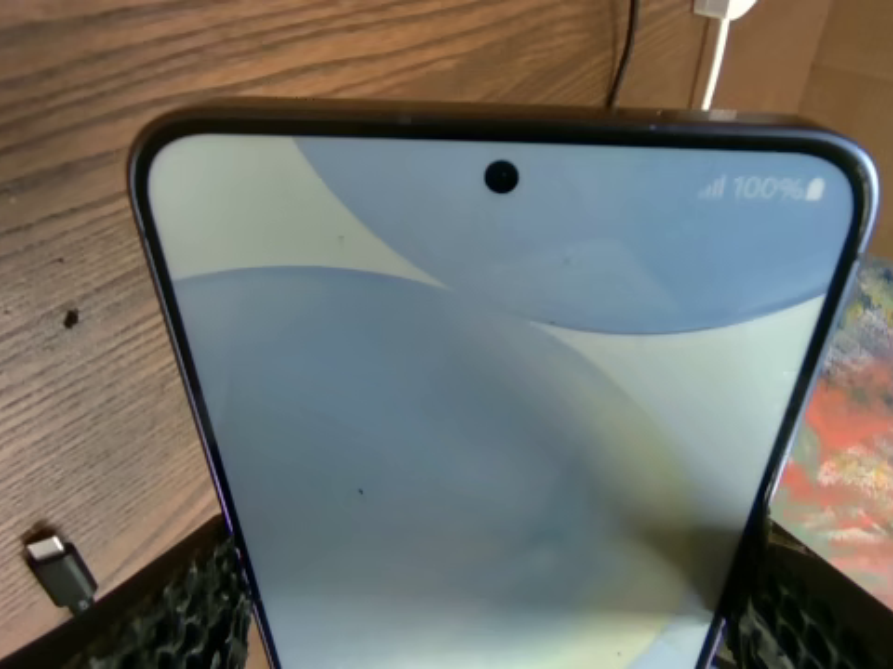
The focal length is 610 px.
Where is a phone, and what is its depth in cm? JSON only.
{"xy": [503, 300], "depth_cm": 6.6}
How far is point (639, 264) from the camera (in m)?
0.064
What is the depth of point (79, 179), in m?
0.151
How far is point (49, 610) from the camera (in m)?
0.197
